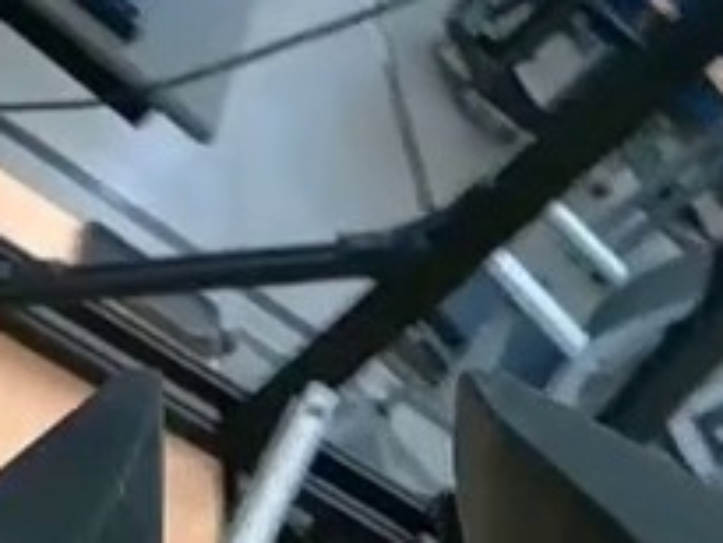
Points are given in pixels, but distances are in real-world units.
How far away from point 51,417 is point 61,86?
0.407 meters

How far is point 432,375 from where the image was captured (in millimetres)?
2283

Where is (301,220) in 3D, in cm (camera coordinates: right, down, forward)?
(-19.4, -15.8, 349.4)

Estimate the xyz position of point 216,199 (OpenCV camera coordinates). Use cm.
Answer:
(-41.2, -20.3, 317.2)

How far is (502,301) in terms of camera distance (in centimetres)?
221.3

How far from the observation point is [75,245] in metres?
0.898

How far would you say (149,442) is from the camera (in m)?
0.089

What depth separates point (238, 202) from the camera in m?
3.253

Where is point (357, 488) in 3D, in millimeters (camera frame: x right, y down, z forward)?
(-7, 178, 963)

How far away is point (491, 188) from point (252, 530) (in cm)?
29.1

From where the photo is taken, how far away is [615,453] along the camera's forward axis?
0.297 ft

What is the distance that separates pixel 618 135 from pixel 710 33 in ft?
0.265

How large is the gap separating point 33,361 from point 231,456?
17.5 centimetres

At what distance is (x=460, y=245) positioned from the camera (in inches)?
30.87

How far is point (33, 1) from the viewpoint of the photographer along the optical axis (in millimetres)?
1021

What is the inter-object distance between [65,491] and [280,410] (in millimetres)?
785

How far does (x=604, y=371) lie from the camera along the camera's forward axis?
7.313 ft
